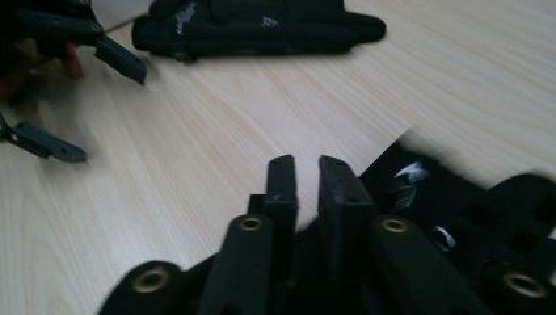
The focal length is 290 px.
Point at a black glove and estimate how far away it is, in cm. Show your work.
Pixel: (190, 29)
Opposite edges: (133, 30), (384, 30)
Apparent span = 384 - 133 = 251 px
Actual span ≈ 21.7 cm
Distance from the camera = focal length × actual span / apparent span = 290 × 21.7 / 251 = 25.1 cm
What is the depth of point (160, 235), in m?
0.176
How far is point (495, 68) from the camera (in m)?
0.215
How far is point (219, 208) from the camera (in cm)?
18.0
